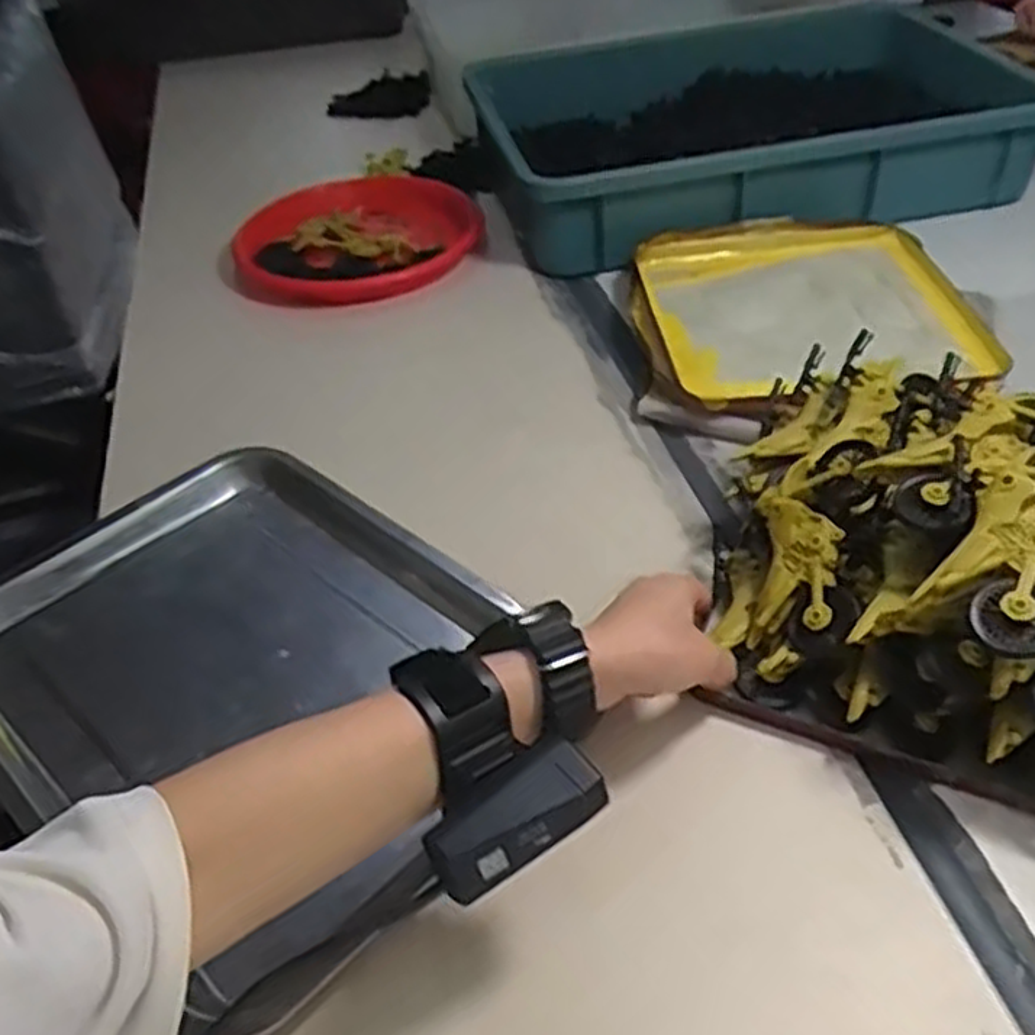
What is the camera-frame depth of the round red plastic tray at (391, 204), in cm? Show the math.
Edges: (231, 257), (484, 224)
True size across the view ≈ 24.9 cm
Apparent size = √((484 - 231)² + (257 - 224)²) = 255 px
Focal length ≈ 950 px
Depth = focal length × true size / apparent size = 950 × 24.9 / 255 = 92.8 cm
